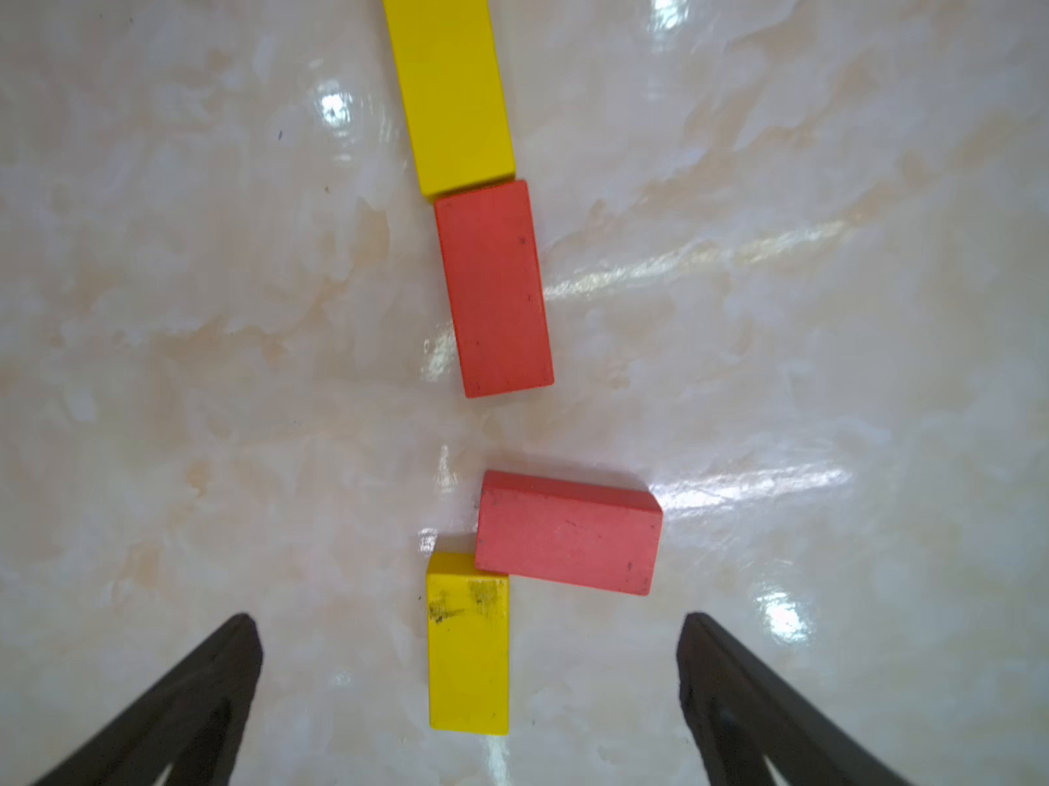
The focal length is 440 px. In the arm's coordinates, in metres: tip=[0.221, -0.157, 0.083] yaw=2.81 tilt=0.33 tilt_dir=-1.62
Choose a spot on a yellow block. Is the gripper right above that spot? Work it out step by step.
Yellow block: pixel (469, 596)
Where the gripper would land: (490, 513)
Gap right in the picture ≈ -0.008 m
Gap up in the picture ≈ -0.030 m
Picture right, in the arm's axes = (cos(yaw), sin(yaw)) = (cos(2.81), sin(2.81)) = (-0.946, 0.326)
Picture up, in the arm's axes = (-sin(yaw), cos(yaw)) = (-0.326, -0.946)
Move = gap right × picture right + gap up × picture up = -0.008 × (-0.946, 0.326) + (-0.030) × (-0.326, -0.946) = (0.017, 0.026) m
Goal = tip + move = (0.221, -0.157) + (0.017, 0.026) = (0.238, -0.131) m
Length of the move = √(0.017² + 0.026²) = 0.031 m
Lined up (within 0.02 m)? 0.031 ≥ 0.02, so no
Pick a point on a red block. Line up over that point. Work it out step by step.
Red block: pixel (574, 533)
Where the gripper would land: (490, 513)
Gap right in the picture ≈ 0.029 m
Gap up in the picture ≈ -0.006 m
Picture right, in the arm's axes = (cos(yaw), sin(yaw)) = (cos(2.81), sin(2.81)) = (-0.946, 0.326)
Picture up, in the arm's axes = (-sin(yaw), cos(yaw)) = (-0.326, -0.946)
Move = gap right × picture right + gap up × picture up = 0.029 × (-0.946, 0.326) + (-0.006) × (-0.326, -0.946) = (-0.025, 0.015) m
Goal = tip + move = (0.221, -0.157) + (-0.025, 0.015) = (0.196, -0.142) m
Length of the move = √((-0.025)² + 0.015²) = 0.029 m
Already lined up (within 0.02 m)? 0.029 ≥ 0.02, so no
